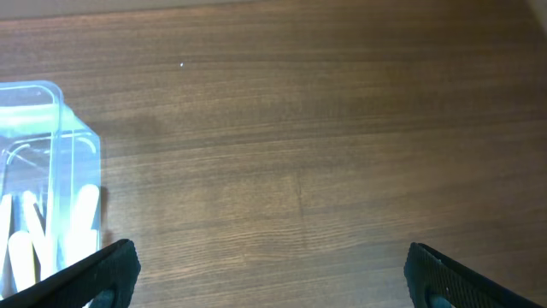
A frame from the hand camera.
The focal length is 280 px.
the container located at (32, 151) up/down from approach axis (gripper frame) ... down 6.5 centimeters
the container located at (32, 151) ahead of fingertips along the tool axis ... 23.1 centimeters
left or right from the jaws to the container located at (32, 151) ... left
